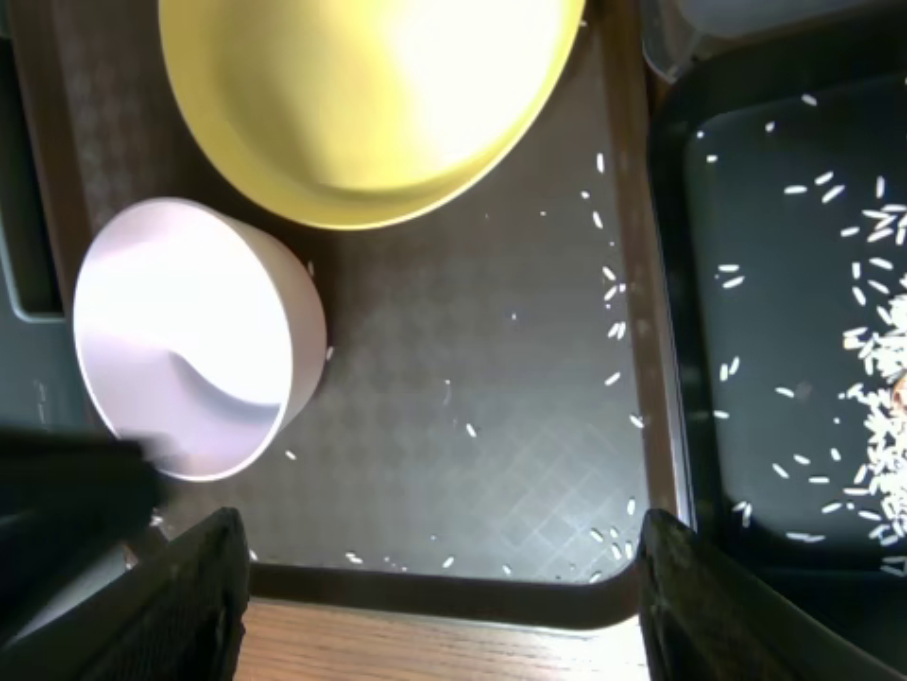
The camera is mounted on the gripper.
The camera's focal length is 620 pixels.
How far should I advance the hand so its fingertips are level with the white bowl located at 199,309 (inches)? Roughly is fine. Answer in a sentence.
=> The axial distance from the jaws to the white bowl located at 199,309 is 8 inches.
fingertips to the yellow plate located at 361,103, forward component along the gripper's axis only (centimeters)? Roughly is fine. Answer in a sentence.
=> Counting only the direction the gripper points, the yellow plate located at 361,103 is ahead of the jaw tips by 20 centimeters.
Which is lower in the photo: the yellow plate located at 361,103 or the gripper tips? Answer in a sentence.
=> The gripper tips are lower in the photo.
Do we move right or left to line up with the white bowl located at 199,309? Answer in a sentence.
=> Compared with the jaws, the white bowl located at 199,309 is off to the left.
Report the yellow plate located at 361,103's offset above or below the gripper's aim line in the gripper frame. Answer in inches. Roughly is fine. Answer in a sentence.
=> The TCP, moving up or down in the gripper frame to center on the yellow plate located at 361,103, needs to go 2 inches up.
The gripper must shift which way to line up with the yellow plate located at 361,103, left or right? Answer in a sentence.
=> With the gripper as reference, the yellow plate located at 361,103 sits to the left.
